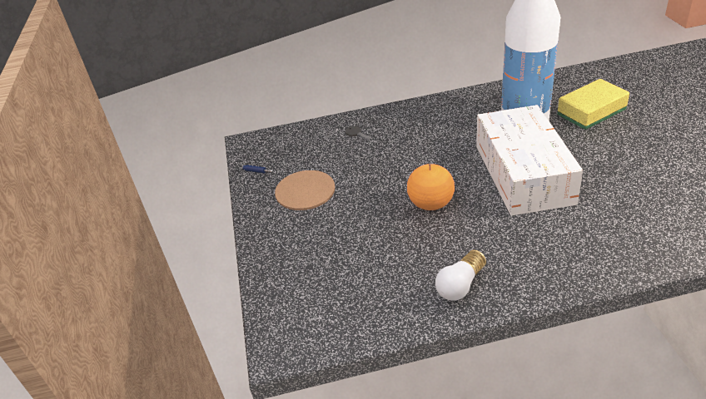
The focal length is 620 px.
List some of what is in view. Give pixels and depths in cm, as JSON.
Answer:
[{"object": "box", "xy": [528, 160], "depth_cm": 85.0}, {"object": "coaster", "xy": [305, 189], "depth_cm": 94.5}, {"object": "sponge", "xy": [593, 103], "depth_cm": 99.1}, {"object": "bulb", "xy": [459, 276], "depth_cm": 73.2}]

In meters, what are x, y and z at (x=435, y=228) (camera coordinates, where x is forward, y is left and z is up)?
(0.856, -0.114, -0.039)

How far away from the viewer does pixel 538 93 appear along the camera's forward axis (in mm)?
941

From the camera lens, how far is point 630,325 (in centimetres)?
168.1

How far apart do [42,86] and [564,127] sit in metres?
0.761

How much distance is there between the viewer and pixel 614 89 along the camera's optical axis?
3.334ft

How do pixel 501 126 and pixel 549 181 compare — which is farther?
pixel 501 126

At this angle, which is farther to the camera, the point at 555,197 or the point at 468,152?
the point at 468,152

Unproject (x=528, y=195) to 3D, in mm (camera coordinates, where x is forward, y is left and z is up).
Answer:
(839, -236, 5)

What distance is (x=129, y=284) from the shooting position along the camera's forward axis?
3.135 feet

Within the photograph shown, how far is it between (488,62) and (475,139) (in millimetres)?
1979

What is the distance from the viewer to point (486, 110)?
3.497ft

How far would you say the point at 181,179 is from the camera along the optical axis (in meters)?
2.412

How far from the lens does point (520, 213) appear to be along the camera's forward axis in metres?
0.857

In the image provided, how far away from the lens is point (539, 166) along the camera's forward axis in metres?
0.837

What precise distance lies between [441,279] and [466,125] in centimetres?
38.4

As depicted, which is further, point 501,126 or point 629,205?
point 501,126

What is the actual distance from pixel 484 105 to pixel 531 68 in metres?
0.172
